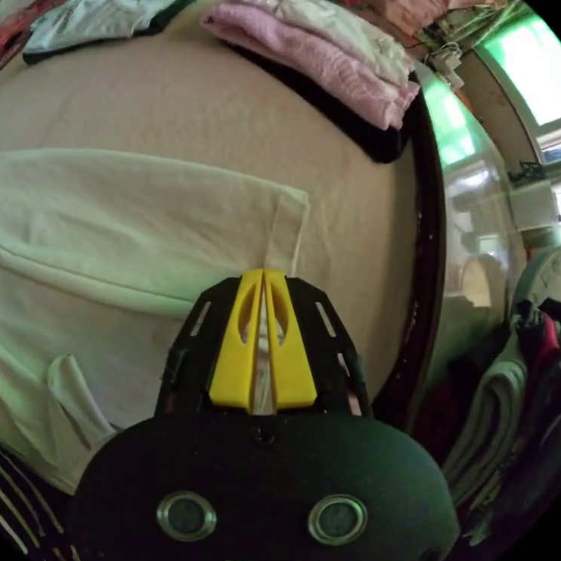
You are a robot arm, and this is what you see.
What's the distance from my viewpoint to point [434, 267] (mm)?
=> ~203 millimetres.
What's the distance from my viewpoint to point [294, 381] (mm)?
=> ~65 millimetres.
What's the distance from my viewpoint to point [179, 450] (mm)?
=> ~39 millimetres.
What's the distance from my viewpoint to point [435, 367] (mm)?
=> ~183 millimetres.
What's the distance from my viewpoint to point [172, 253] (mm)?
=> ~153 millimetres.
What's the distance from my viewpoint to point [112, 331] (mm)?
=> ~136 millimetres.
